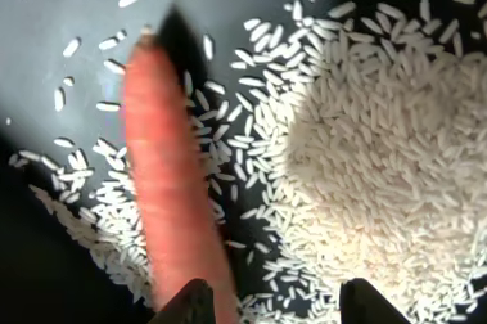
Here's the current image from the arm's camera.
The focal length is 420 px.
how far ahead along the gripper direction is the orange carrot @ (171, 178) 3.3 cm
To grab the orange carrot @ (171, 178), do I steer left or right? Left
